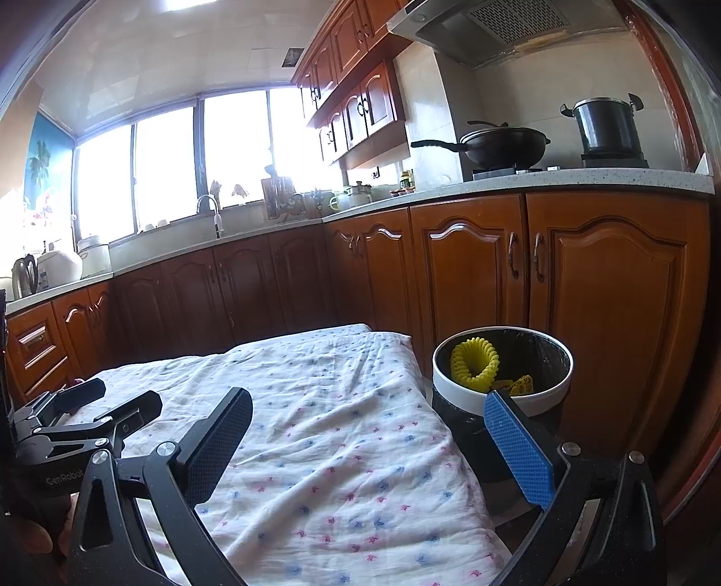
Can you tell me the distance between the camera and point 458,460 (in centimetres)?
22.7

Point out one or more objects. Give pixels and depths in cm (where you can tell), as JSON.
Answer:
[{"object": "yellow scrap", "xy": [523, 384], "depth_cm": 33.8}, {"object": "yellow coiled cord", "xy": [474, 363]}]

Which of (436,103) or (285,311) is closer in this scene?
(436,103)

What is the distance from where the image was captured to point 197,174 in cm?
176.9

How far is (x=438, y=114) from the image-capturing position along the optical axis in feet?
3.159

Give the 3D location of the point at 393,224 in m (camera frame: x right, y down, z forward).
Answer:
(0.102, -0.318, 1.011)

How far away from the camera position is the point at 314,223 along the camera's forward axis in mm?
1631

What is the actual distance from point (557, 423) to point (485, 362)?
14.4cm

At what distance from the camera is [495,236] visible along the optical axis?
0.627 m

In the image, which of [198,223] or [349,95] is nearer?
[349,95]

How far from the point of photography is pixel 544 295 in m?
0.544

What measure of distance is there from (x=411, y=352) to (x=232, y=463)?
1.135 ft

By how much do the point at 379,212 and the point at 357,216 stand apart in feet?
0.661

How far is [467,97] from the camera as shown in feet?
3.033

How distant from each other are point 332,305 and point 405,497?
5.379 feet

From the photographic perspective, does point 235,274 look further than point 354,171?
No

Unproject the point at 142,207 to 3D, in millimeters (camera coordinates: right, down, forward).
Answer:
(-1827, -835, 1603)

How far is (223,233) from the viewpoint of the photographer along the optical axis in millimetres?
1777
